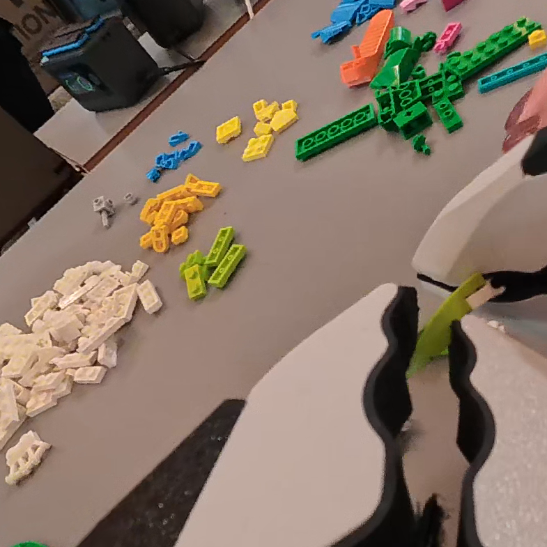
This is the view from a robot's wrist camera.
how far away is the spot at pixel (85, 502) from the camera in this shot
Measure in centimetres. roughly 25.0 centimetres
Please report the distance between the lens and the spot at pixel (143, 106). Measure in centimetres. roughly 52.4 centimetres
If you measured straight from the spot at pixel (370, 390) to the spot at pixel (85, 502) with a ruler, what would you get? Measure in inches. roughly 7.7 inches
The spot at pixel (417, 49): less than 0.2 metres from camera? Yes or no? no
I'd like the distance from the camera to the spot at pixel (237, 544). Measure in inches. roughly 2.8 inches
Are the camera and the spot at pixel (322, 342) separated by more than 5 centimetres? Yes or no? yes
